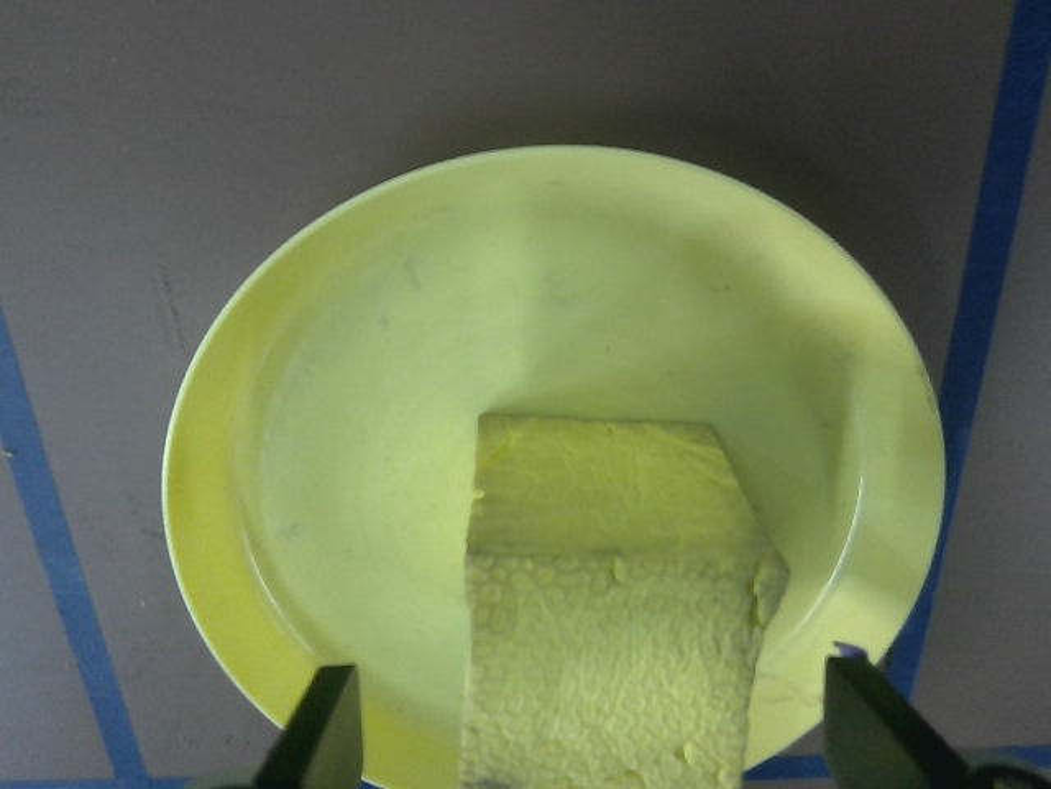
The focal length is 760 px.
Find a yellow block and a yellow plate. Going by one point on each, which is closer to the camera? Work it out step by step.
Yellow block: at (610, 658), depth ~ 14.1 cm
Yellow plate: at (411, 364), depth ~ 18.2 cm
Depths: 14.1 < 18.2
Closer to the camera: yellow block
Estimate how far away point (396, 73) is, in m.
0.160
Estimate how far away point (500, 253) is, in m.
0.172
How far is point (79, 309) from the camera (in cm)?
17.8
